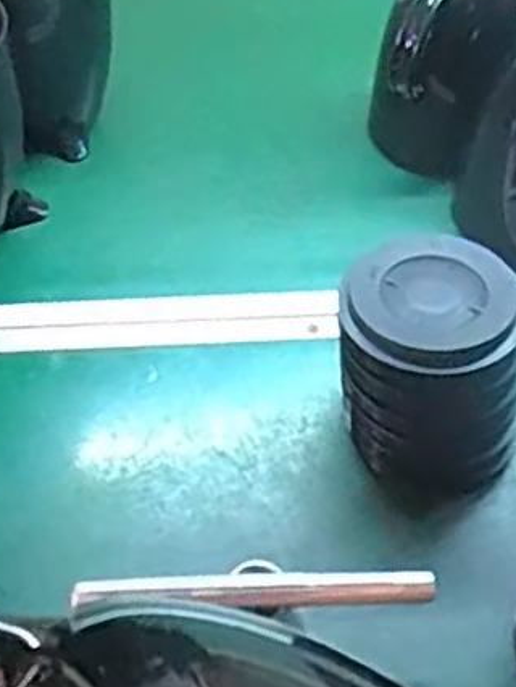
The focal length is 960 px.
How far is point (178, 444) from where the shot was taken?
2.273ft

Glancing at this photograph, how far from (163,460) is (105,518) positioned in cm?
5.5

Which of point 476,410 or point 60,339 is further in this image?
point 60,339

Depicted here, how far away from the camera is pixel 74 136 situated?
85.4 cm

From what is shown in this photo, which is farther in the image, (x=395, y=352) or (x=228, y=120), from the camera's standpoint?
(x=228, y=120)

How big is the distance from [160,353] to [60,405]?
8.2 centimetres

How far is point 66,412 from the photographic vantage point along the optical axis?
2.318 feet

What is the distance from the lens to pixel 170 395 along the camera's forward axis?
718mm

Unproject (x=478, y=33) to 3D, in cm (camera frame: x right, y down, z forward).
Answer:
(19.1, -26.9, 79.9)

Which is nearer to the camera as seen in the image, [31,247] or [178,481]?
[178,481]

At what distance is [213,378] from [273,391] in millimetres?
47

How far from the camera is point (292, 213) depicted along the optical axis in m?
0.841

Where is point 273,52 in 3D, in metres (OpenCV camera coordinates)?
(0.015, -0.296, 0.951)

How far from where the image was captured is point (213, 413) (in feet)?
2.316

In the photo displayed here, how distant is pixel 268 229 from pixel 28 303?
0.209 meters

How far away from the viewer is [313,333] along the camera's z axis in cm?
74.7

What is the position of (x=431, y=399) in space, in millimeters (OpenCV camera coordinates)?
(109, 34, 609)

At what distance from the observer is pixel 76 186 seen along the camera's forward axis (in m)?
0.840

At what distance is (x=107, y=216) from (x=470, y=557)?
397mm

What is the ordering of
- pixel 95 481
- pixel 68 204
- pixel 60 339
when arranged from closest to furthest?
pixel 95 481
pixel 60 339
pixel 68 204

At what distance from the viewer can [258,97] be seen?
926 millimetres

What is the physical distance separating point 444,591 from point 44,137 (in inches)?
20.36

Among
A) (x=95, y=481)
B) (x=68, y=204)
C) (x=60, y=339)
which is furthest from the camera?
(x=68, y=204)
